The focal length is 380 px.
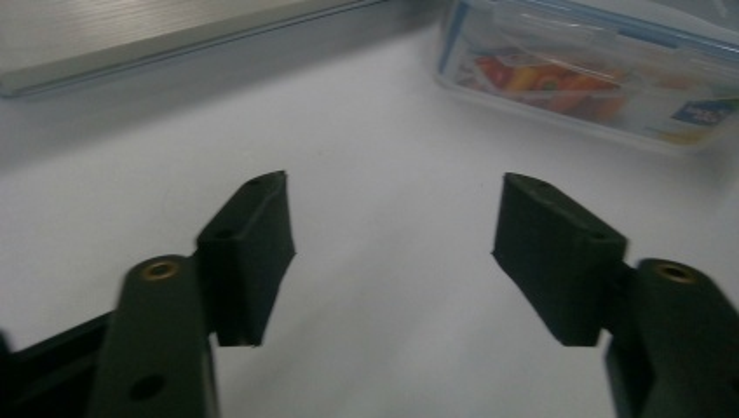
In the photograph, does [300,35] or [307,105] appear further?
[300,35]

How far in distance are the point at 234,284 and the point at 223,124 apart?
0.457ft

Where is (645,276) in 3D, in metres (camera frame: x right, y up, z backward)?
(0.053, -0.013, -0.072)

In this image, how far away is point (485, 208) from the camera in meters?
0.191

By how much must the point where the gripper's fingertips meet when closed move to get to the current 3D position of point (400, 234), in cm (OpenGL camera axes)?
(0.4, -1.0, -6.2)

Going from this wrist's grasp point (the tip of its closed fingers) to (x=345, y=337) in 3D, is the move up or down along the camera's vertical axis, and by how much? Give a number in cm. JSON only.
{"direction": "down", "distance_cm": 4.7}

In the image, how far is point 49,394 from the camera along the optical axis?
0.061 m

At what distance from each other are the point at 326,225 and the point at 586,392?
0.410 feet

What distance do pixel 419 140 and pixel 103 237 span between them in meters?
0.155

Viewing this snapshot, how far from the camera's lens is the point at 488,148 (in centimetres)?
21.5

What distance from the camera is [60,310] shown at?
132mm

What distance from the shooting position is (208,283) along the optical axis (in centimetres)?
7.6

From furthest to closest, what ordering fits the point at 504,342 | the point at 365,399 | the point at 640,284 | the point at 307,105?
the point at 307,105, the point at 504,342, the point at 365,399, the point at 640,284

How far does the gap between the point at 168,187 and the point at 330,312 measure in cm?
9.2

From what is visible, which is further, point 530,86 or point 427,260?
point 530,86

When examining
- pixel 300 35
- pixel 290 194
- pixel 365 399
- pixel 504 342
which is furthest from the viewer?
pixel 300 35

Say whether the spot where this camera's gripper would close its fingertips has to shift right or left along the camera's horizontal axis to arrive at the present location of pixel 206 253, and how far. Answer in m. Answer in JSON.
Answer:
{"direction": "left", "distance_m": 0.042}

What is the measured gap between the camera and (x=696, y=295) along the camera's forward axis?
6.7 centimetres

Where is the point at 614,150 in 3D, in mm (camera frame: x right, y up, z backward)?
(152, 37, -234)

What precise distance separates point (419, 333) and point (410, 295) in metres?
0.016

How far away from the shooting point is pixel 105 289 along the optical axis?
139 millimetres

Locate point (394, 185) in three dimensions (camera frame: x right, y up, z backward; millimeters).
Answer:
(12, 12, -189)

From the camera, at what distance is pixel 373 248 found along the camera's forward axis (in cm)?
16.8

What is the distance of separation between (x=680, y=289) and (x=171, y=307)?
0.090 m

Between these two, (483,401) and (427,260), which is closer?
(483,401)

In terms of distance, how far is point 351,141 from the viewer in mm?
201

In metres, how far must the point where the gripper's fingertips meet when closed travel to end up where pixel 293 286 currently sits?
0.064
